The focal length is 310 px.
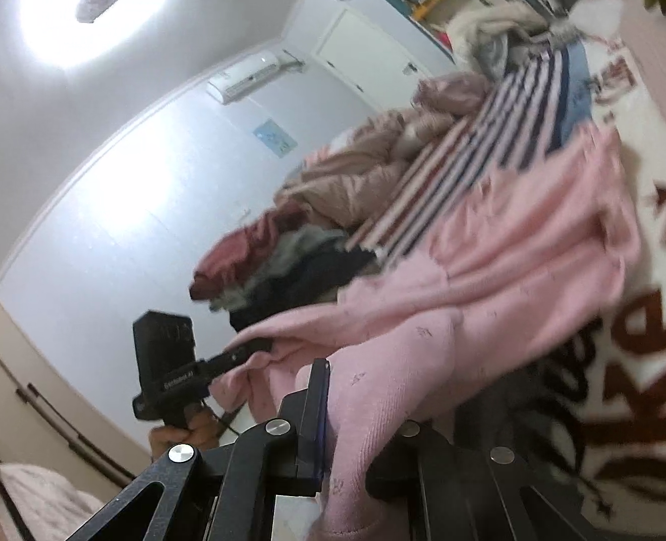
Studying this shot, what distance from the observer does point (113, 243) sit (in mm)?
2097

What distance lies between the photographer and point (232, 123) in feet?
8.946

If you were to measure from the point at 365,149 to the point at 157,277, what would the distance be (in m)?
1.963

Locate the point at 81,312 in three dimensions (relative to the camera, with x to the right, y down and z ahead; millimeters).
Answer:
(-2032, 301, 1887)

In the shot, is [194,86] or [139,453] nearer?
[139,453]

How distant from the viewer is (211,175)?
100.42 inches

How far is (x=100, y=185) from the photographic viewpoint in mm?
2102

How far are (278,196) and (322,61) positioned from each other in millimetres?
3337

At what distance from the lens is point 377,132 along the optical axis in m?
1.135

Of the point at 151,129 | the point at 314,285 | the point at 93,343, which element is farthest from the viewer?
the point at 151,129

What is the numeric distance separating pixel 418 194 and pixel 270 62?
3162 mm

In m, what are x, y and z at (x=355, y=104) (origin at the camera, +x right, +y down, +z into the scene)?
(0.269, -2.039, 3.416)

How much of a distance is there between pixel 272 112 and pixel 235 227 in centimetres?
136.7

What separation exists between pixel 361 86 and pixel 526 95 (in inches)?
127.38

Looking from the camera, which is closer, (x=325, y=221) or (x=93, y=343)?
(x=325, y=221)

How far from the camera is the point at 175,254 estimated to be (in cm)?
230.9

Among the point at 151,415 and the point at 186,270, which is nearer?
the point at 151,415

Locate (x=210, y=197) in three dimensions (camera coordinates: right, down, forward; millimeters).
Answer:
(-1068, -648, 2515)

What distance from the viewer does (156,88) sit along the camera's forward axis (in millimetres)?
2283

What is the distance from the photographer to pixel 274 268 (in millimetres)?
536

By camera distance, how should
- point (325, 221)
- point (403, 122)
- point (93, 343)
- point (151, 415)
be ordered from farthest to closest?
1. point (93, 343)
2. point (403, 122)
3. point (325, 221)
4. point (151, 415)

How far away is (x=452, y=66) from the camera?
8.202 feet

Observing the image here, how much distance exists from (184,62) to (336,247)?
9.933ft
